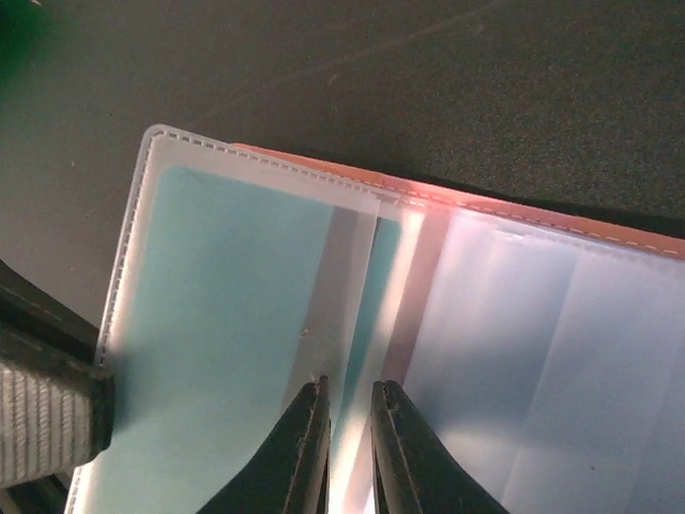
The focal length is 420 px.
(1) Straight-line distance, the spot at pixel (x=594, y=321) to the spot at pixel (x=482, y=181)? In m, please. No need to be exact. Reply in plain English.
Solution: The distance is about 0.04 meters.
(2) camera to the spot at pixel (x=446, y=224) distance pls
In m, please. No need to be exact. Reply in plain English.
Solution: It's 0.09 meters away.
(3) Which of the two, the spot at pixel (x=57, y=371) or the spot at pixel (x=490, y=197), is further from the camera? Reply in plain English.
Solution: The spot at pixel (x=490, y=197), I'd say.
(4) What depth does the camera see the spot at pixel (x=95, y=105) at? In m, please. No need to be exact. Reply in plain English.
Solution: It's roughly 0.19 meters from the lens.
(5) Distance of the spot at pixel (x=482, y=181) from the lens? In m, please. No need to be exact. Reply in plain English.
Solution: Estimated at 0.09 meters.
